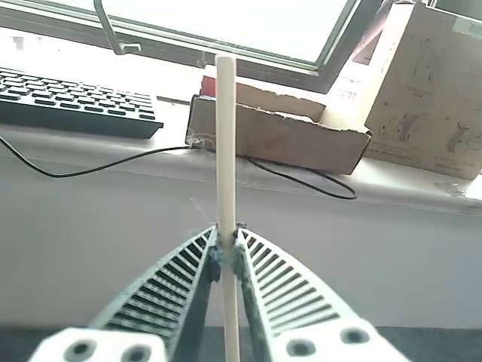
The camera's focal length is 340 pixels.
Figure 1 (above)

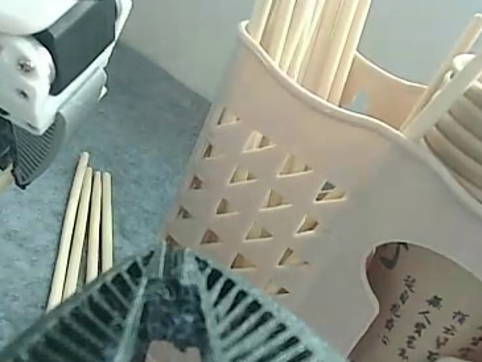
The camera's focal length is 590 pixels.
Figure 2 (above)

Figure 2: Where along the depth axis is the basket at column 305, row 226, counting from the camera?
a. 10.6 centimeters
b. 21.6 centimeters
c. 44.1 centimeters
b
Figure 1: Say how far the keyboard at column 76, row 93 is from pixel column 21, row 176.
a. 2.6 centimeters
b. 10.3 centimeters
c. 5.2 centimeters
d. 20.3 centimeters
b
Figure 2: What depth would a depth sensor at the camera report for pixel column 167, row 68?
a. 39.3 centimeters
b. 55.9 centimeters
b
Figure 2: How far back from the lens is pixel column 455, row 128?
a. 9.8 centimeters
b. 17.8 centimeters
b
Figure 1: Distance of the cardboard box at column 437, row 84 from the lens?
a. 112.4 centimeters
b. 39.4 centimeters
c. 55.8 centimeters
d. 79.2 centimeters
b
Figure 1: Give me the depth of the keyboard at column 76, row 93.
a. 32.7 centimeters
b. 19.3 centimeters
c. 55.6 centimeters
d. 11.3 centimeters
a
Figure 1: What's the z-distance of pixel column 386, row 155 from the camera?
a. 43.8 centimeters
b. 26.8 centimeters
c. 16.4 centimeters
a
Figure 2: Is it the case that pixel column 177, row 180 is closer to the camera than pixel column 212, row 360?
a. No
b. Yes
a
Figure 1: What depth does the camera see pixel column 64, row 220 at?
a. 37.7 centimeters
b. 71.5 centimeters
a
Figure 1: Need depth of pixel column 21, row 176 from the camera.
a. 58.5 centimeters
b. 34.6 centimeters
b
